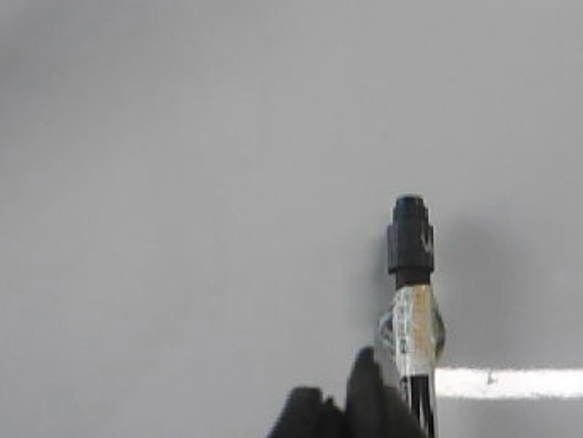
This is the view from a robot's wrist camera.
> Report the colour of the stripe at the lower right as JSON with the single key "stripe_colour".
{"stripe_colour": "white"}
> In this picture, how far from the camera is pixel (226, 175) in mm?
408 mm
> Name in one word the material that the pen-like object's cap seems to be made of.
Plastic
> What's the 3D distance pixel (308, 330) to pixel (189, 247) in mm?
70 mm
> how far between pixel (226, 175) and the marker seen at (413, 331)
(Unit: mm)
122 mm
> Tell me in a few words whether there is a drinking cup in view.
No, there isn't one.
> Is the marker seen at (413, 331) at less than 100 mm from the camera?
No
